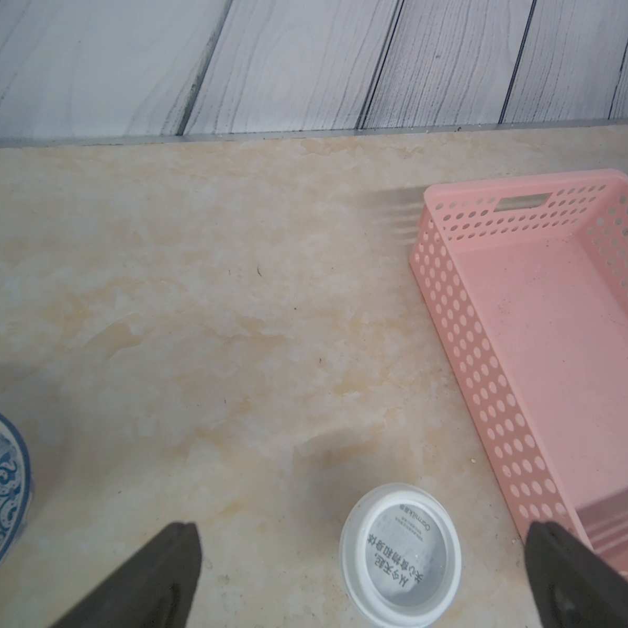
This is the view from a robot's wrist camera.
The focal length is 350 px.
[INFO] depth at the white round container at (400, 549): 206 mm
